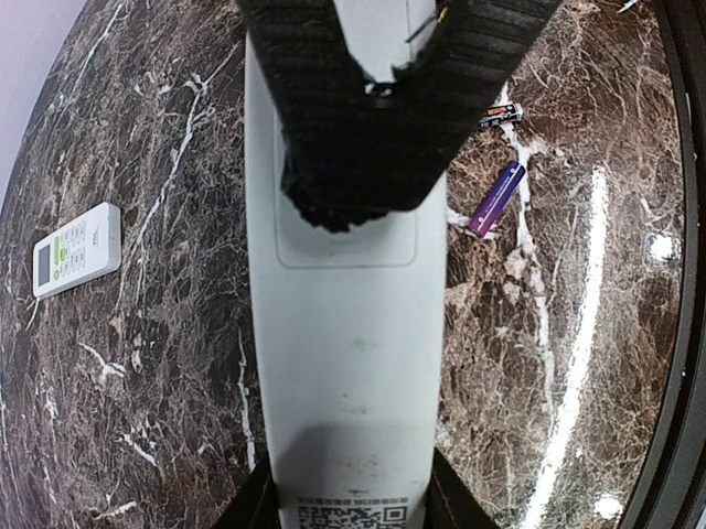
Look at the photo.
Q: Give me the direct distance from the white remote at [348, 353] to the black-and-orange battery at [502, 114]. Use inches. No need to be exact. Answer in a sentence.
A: From the white remote at [348, 353] to the black-and-orange battery at [502, 114] it is 7 in.
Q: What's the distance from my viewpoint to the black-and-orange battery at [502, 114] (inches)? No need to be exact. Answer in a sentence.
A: Relative to the camera, the black-and-orange battery at [502, 114] sits at a depth of 7 in.
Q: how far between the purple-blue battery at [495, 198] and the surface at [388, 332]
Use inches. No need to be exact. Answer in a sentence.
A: The real-world distance between the purple-blue battery at [495, 198] and the surface at [388, 332] is approximately 5 in.
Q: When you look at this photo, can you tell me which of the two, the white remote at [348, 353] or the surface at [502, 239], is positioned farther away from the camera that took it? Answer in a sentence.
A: For the white remote at [348, 353] versus the surface at [502, 239], the deeper object is the surface at [502, 239].
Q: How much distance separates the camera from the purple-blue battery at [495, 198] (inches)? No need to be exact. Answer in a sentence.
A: The distance from the camera to the purple-blue battery at [495, 198] comes out to 7 in.
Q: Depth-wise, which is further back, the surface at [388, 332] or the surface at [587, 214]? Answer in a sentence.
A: Out of the surface at [388, 332] and the surface at [587, 214], the one further from the camera is the surface at [587, 214].
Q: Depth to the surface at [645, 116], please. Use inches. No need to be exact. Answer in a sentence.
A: The image puts the surface at [645, 116] at a depth of 6 in.
